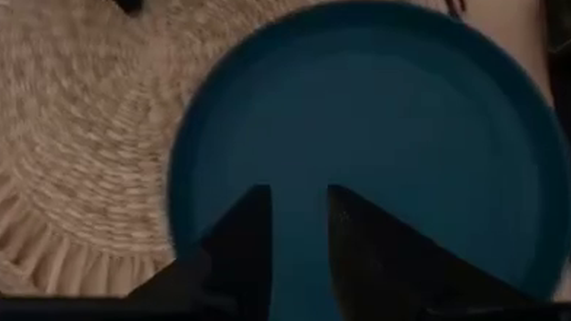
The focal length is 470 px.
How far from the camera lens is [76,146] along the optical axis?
0.295m

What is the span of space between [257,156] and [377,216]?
18.8cm

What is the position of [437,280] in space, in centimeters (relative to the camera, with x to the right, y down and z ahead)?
(2.0, 1.6, 6.6)

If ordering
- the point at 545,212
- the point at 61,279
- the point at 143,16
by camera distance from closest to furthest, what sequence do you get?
the point at 545,212 → the point at 61,279 → the point at 143,16

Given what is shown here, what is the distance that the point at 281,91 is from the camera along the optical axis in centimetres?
27.4

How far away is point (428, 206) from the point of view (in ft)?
0.853

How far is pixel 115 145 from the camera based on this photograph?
0.956ft

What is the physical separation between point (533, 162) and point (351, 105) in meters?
0.098

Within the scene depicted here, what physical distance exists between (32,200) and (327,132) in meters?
0.189

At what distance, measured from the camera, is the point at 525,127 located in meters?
0.251

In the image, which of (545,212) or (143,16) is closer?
(545,212)

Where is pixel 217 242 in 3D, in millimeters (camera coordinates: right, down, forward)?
(-11, 13, 76)

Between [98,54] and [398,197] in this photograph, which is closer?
[398,197]

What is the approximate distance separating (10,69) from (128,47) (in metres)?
0.088

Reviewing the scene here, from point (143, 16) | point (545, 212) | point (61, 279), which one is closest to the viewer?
point (545, 212)

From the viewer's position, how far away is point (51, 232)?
28.1 centimetres

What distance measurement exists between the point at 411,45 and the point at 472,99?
4.4cm

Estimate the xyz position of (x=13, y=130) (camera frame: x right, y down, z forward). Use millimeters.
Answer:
(-182, -20, 304)

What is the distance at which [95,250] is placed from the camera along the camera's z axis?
0.273 meters

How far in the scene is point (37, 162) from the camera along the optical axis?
0.297 metres

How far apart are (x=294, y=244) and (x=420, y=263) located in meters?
0.199

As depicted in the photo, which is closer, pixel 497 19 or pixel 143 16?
pixel 497 19

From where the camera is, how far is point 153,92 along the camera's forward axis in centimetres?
29.4
